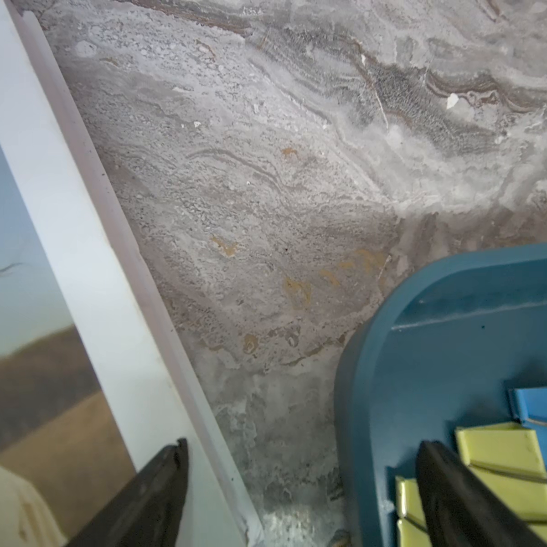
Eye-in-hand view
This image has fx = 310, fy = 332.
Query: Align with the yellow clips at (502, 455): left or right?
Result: right
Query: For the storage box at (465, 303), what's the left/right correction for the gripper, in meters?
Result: right by 0.08
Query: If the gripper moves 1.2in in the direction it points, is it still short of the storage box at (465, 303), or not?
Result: yes
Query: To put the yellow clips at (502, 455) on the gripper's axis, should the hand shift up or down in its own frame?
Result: down
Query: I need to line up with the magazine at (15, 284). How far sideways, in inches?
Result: left by 4
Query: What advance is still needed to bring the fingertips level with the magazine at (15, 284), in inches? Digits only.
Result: 1
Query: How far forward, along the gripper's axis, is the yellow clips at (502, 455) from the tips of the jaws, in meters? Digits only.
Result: 0.02
